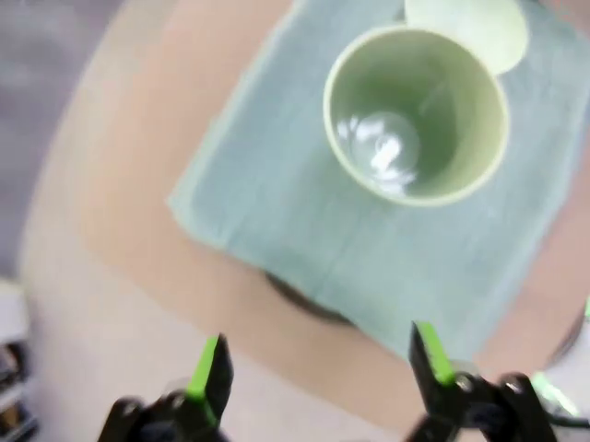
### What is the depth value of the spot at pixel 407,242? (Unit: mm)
302 millimetres

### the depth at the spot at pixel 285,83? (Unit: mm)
293 millimetres

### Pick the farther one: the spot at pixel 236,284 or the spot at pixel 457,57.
the spot at pixel 236,284

